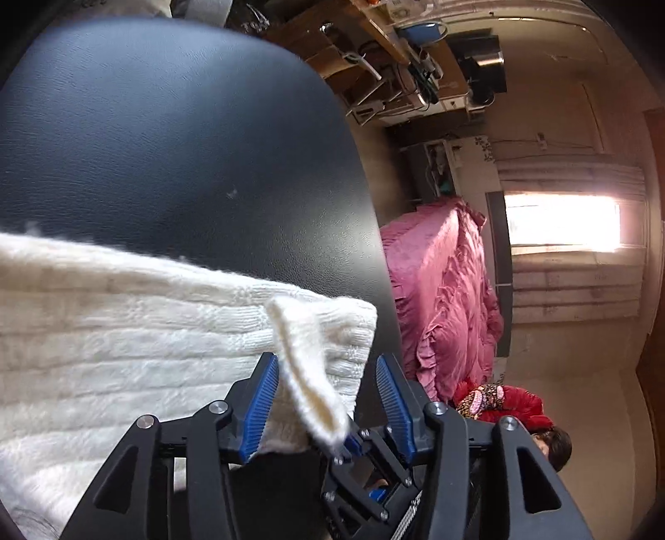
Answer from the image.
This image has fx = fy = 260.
Operator: Relative to the camera, is the spot at (531, 171) farther off than the spot at (248, 492)?
(A) Yes
(B) No
Robot: A
Operator: the depth at the pink-covered bed at (437, 300)?
(A) 20.2 inches
(B) 7.5 inches
(C) 12.3 inches
(D) 33.2 inches
Robot: D
Operator: How much distance separates the camera from the sweater at (124, 340)?
(A) 3.1 inches
(B) 7.8 inches
(C) 12.3 inches
(D) 4.9 inches
Robot: A
Operator: Estimate, in the real 3D scene, the distance from the sweater at (124, 340) to the pink-covered bed at (437, 300).
(A) 35.3 inches
(B) 18.2 inches
(C) 9.4 inches
(D) 4.8 inches
Robot: A
Operator: In this picture, how far from the camera is the spot at (189, 341)?
(A) 6.7 inches
(B) 4.1 inches
Robot: B
